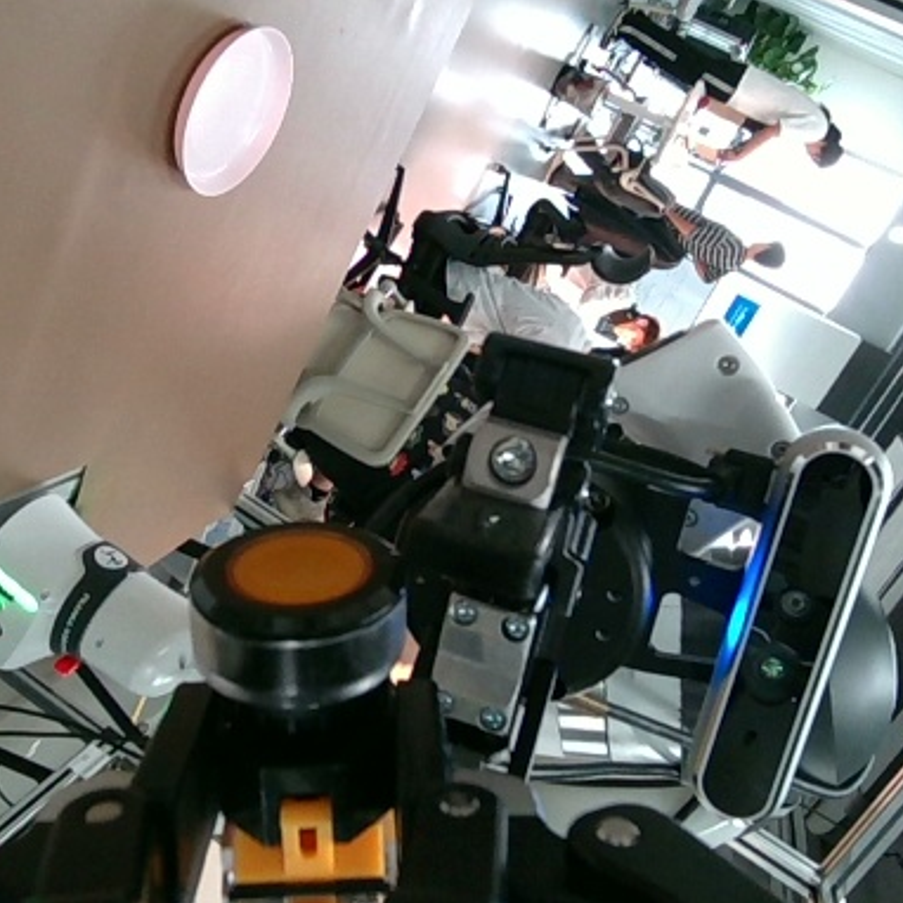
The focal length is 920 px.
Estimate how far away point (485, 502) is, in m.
0.23
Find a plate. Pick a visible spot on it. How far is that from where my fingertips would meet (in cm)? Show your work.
Where the fingertips would meet: pixel (306, 732), depth ≈ 16.4 cm
Plate: pixel (232, 105), depth ≈ 95.4 cm
Ahead = object depth − fingertip depth = 95.4 − 16.4 = 79.0 cm
Right of the fingertips ≈ -12.7 cm
Down from the fingertips ≈ -35.5 cm
Distance = √(ahead² + right² + down²) = √(79.0² + (-12.7)² + (-35.5)²) = 87.5 cm
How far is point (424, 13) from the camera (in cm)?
129.0
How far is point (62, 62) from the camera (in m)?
0.72
